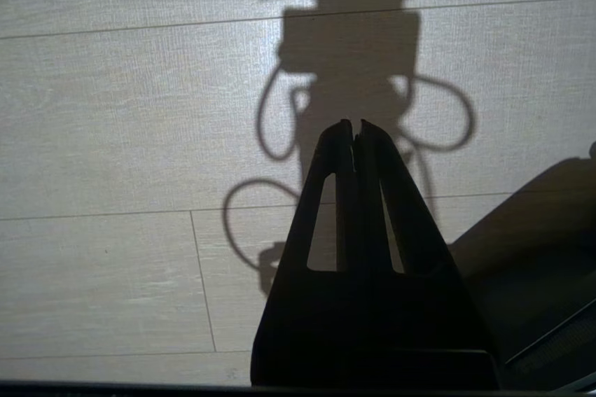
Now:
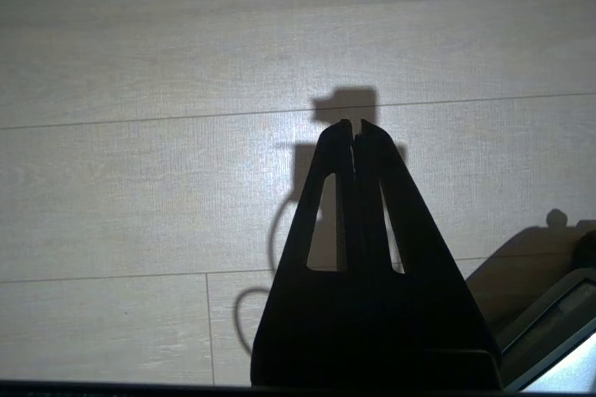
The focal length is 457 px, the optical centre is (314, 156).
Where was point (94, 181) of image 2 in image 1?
[44, 109]
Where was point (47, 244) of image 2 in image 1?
[3, 181]
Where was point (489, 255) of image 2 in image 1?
[516, 190]
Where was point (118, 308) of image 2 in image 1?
[97, 247]
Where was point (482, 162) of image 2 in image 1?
[521, 83]
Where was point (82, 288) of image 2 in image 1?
[53, 227]
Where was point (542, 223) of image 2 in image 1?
[584, 154]
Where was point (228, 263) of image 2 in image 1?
[214, 200]
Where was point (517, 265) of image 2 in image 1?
[546, 201]
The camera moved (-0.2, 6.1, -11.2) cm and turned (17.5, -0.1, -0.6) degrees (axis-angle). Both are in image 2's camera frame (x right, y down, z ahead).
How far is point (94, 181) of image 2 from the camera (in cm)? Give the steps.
Same point in image 1: (44, 109)
Lens distortion: small
Without the rotation = (44, 109) rotated by (-17.5, 0.1, 0.6) degrees = (41, 247)
Disparity in y = 247 - 181 = 66 px
Pixels from centre = 247 - 156 = 91 px
Depth = (focal length · move down - pixels from centre · move ahead) / disparity = (457 · 6.1 - 91 · (-11.2)) / 66 = (2787.7 - (-1019.2)) / 66 = 3806.9 / 66 = 57.7 cm
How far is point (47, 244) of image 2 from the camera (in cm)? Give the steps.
Same point in image 1: (3, 181)
Lens distortion: small
Without the rotation = (3, 181) rotated by (-17.5, 0.1, 0.6) degrees = (-17, 324)
Disparity in y = 324 - 244 = 80 px
Pixels from centre = 324 - 156 = 168 px
Depth = (focal length · move down - pixels from centre · move ahead) / disparity = (457 · 6.1 - 168 · (-11.2)) / 80 = (2787.7 - (-1881.6)) / 80 = 4669.3 / 80 = 58.4 cm
